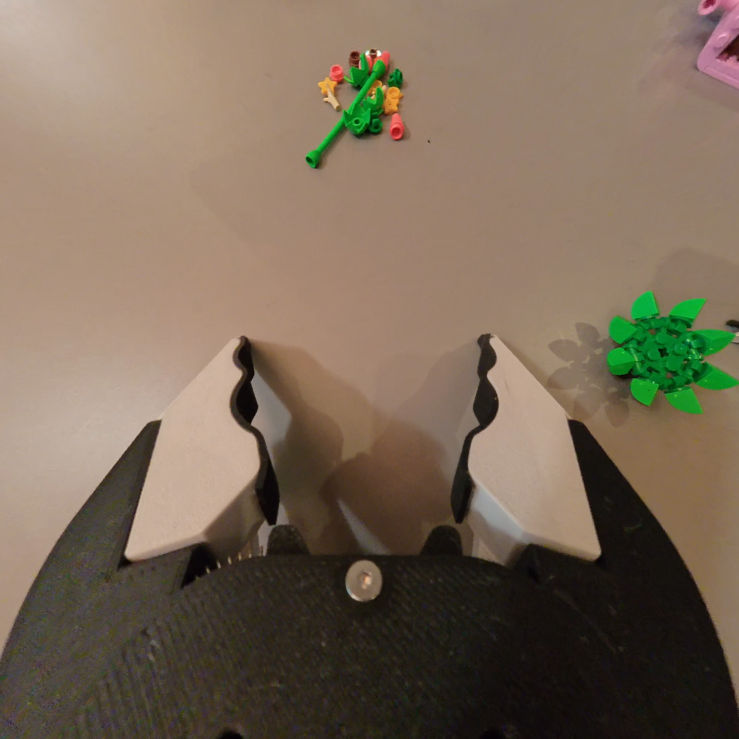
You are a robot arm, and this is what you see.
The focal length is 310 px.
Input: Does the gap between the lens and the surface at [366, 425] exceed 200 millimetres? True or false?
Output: False
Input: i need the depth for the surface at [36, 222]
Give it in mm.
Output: About 158 millimetres
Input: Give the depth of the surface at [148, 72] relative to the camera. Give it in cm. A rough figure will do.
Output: About 17 centimetres
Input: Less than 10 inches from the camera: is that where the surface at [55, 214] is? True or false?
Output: True
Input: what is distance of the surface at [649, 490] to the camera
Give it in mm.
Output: About 135 millimetres
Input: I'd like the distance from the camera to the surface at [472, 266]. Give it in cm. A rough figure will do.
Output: About 15 centimetres
